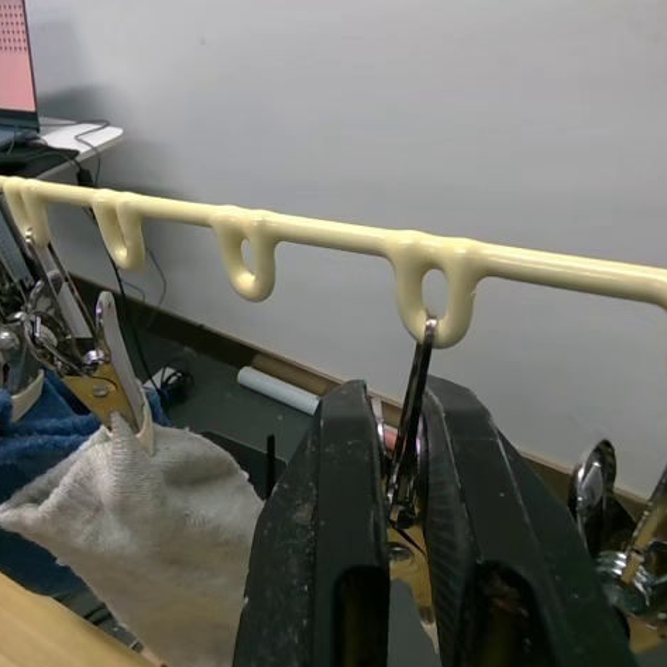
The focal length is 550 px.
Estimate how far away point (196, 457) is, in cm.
18.6
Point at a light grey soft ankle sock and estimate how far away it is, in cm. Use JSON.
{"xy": [154, 528], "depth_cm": 17.4}
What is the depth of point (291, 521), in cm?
6.6
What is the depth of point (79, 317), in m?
0.148
